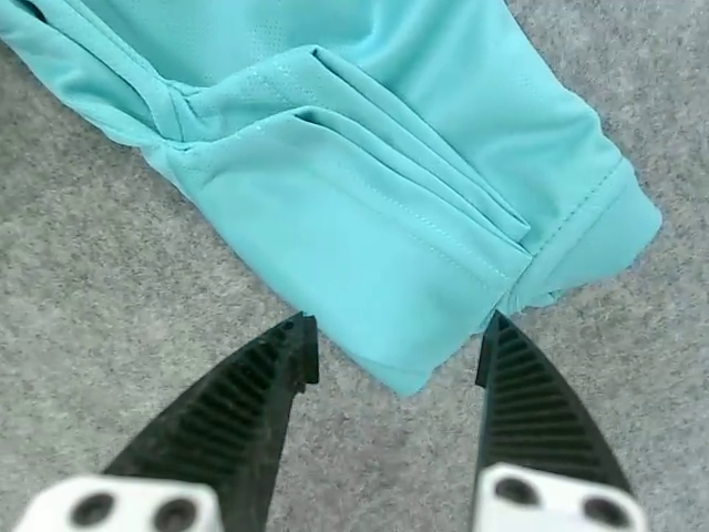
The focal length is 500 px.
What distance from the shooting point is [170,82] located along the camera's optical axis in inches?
6.92

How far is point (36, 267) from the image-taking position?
199mm

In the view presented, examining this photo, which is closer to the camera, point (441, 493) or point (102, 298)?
point (102, 298)

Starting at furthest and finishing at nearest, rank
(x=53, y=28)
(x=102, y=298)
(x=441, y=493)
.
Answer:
(x=441, y=493) > (x=102, y=298) > (x=53, y=28)

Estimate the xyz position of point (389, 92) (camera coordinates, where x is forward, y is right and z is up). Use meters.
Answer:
(0.175, 0.014, 0.058)

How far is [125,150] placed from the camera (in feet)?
0.61

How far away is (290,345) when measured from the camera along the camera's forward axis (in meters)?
0.12

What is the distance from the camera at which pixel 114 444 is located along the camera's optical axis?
0.752ft

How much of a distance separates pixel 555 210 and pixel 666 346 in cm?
10.5

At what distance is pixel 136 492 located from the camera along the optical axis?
0.245 ft

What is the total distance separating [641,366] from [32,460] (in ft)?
0.93

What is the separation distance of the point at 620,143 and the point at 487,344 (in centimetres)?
12.5

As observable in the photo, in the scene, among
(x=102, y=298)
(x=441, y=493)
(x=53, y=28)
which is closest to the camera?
(x=53, y=28)

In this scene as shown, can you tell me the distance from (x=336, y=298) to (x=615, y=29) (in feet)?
0.47

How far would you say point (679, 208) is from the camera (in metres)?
0.21

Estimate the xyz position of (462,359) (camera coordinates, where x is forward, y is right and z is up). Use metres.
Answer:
(0.227, 0.051, -0.045)

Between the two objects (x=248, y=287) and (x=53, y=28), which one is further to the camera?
(x=248, y=287)

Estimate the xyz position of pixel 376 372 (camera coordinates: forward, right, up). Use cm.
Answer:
(21.4, 1.2, -4.8)

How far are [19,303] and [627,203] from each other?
9.21 inches

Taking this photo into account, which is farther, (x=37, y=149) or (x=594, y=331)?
(x=594, y=331)

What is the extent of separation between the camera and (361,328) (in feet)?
0.65

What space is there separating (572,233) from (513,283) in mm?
27

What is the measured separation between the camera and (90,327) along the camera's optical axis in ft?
0.69
